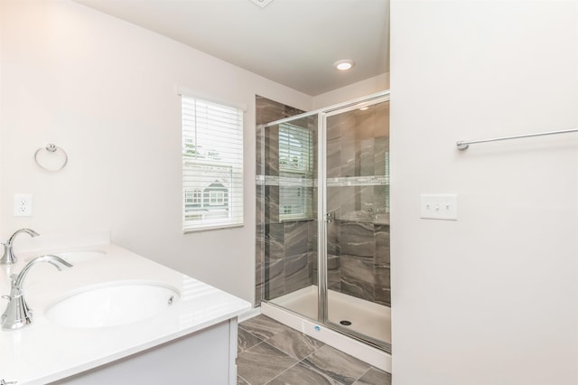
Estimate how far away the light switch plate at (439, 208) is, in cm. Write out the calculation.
Endpoints: (420, 207), (458, 207)
True span ≈ 18.9 cm
Span in pixels = 458 − 420 = 38 px
Focal length ≈ 280 px
Distance from the camera = focal length × true span ÷ span in pixels = 280 × 18.9 ÷ 38 = 139.3 cm
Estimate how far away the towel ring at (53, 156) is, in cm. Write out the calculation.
Endpoints: (33, 157), (68, 158)
True span ≈ 20.6 cm
Span in pixels = √((68 − 33)² + (158 − 157)²) = 35 px
Distance from the camera = focal length × true span ÷ span in pixels = 280 × 20.6 ÷ 35 = 164.8 cm
